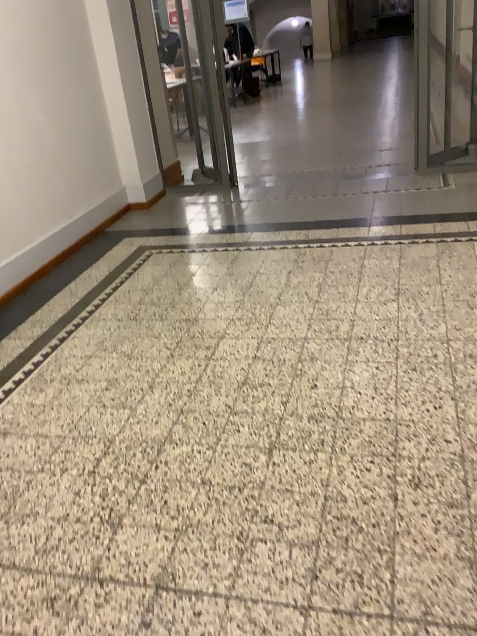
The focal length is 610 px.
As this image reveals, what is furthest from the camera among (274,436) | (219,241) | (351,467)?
(219,241)

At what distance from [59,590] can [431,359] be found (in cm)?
163

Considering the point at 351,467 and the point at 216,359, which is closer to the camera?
the point at 351,467

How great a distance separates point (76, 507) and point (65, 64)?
358 cm

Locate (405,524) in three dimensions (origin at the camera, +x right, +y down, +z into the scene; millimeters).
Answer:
(467, 578, 1716)

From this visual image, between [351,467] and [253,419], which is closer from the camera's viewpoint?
[351,467]

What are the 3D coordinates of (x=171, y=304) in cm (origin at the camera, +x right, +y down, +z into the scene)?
(-37, -7, 331)

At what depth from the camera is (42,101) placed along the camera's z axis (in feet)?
13.5

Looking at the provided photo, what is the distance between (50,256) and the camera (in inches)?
165

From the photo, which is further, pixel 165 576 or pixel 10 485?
pixel 10 485

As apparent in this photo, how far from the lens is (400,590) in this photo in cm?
153

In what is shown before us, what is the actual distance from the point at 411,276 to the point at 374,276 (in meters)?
0.20

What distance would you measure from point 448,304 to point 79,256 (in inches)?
101

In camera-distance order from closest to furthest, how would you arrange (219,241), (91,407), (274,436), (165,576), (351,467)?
1. (165,576)
2. (351,467)
3. (274,436)
4. (91,407)
5. (219,241)

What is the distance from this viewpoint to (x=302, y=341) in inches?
109

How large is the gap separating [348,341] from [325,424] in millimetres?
615

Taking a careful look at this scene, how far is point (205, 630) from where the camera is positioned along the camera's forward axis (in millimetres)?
1484

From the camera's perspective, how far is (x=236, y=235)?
429 centimetres

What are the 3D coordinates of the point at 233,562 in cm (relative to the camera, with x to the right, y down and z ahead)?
(-1, 67, 166)

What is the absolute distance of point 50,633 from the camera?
4.98 feet

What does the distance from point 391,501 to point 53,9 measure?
410 centimetres

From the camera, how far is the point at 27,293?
3754 millimetres

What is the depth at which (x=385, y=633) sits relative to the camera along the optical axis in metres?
1.42
